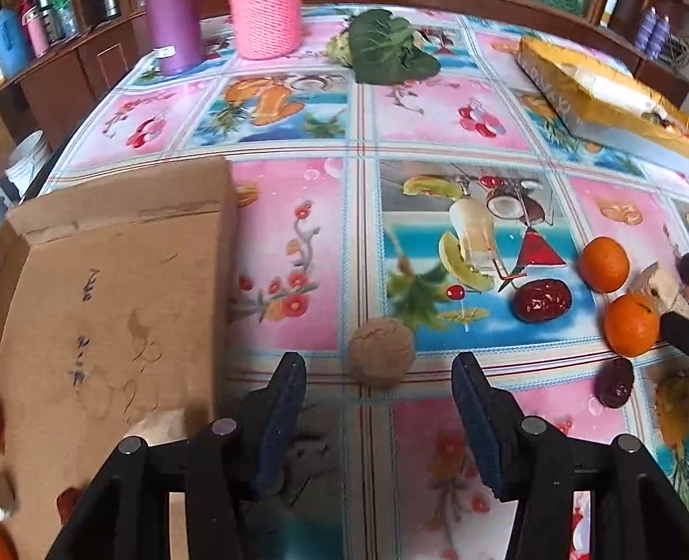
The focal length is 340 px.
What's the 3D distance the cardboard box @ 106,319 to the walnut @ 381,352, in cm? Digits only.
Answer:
14.6
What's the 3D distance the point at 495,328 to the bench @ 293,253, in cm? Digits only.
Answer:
10.8
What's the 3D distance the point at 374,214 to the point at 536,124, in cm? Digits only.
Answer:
19.5
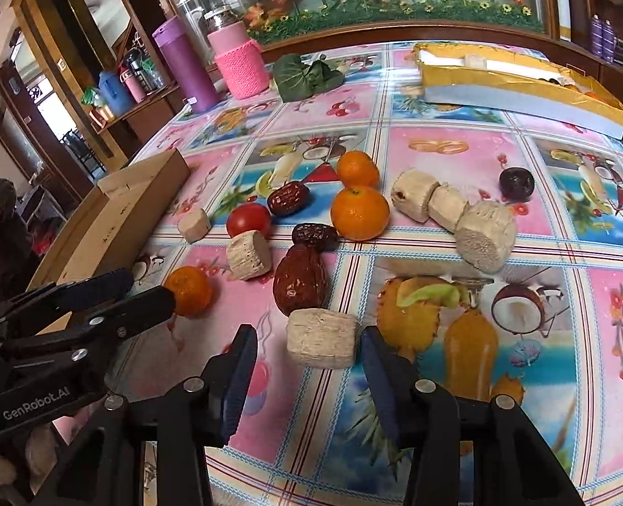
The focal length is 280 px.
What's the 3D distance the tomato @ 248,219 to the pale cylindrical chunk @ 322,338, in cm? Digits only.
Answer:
9.7
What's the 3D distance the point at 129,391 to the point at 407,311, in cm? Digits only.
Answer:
18.7
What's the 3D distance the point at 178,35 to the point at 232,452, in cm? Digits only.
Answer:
59.8
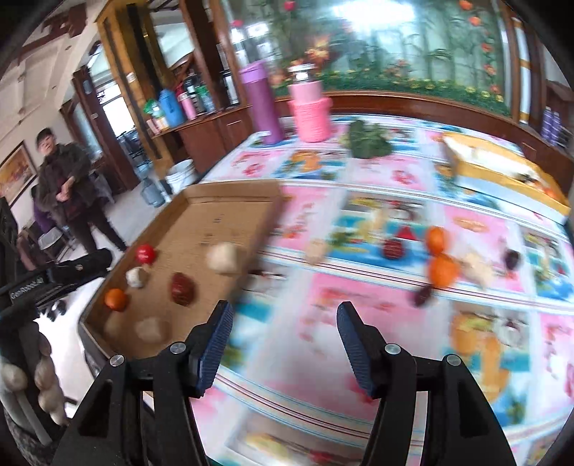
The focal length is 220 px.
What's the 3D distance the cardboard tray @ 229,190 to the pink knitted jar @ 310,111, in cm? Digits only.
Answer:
25.3
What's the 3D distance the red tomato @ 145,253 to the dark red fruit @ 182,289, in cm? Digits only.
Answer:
12.2
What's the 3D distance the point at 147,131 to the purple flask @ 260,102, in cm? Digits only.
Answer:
194.2
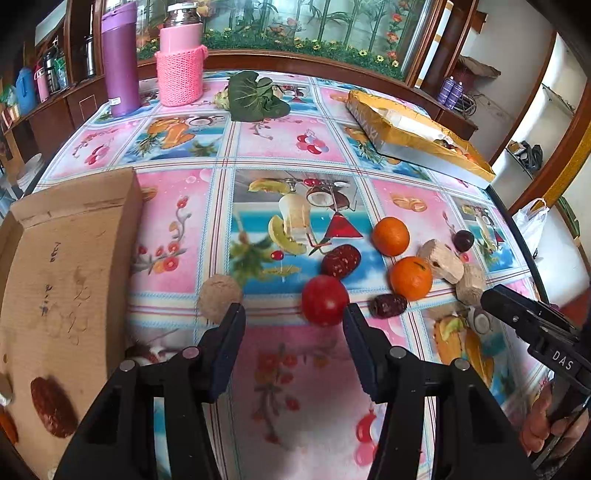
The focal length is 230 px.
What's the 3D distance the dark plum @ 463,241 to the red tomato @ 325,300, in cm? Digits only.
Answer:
18.8
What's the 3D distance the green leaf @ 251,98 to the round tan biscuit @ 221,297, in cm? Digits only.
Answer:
27.3
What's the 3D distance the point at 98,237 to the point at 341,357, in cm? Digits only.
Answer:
17.4
